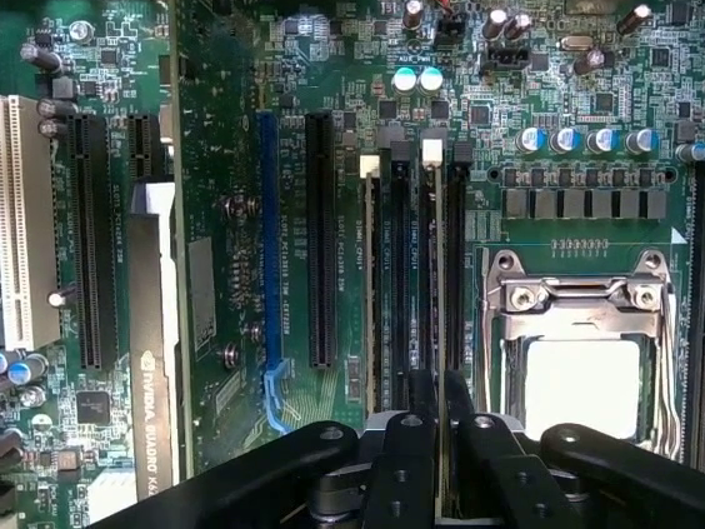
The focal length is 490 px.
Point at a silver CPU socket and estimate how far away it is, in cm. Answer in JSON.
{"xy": [581, 367], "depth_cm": 18.0}
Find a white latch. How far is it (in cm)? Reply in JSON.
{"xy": [431, 151], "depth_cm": 16.1}
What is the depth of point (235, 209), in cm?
14.1
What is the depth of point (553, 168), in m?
0.180
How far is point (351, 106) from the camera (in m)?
0.177
